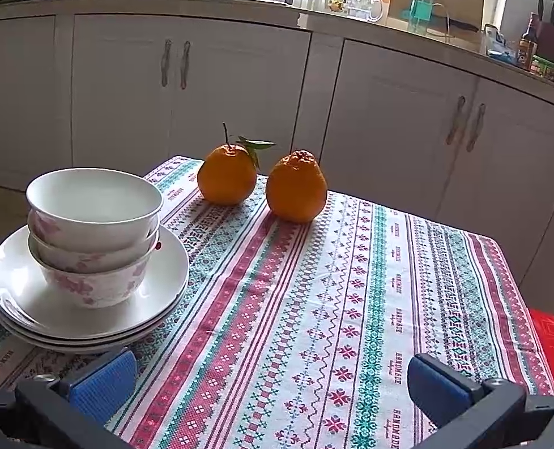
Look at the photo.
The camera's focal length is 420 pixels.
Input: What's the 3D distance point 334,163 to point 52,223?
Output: Best guess: 102.4 centimeters.
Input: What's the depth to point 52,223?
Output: Somewhere near 26.3 centimeters.
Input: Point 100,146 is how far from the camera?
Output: Depth: 132.0 centimeters.
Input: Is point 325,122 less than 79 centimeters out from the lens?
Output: No.
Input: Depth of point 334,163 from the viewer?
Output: Looks like 121.8 centimeters.
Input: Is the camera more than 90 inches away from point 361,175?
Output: No.
